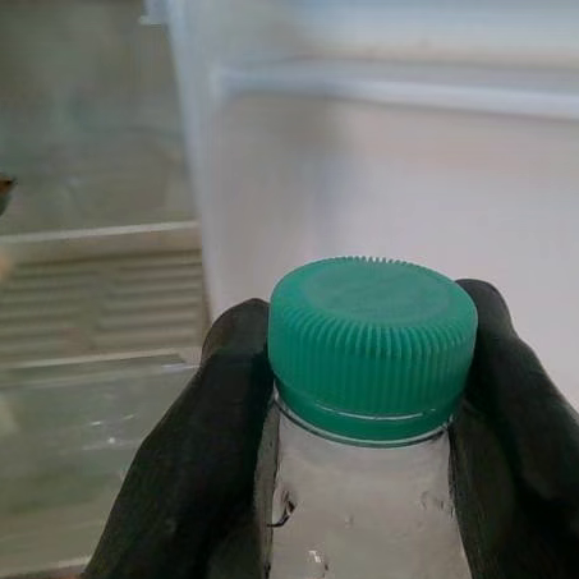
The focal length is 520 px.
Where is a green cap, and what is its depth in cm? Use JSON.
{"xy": [371, 338], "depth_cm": 6.4}
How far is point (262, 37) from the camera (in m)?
0.219
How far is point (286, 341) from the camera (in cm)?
7.0
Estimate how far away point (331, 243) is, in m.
0.303
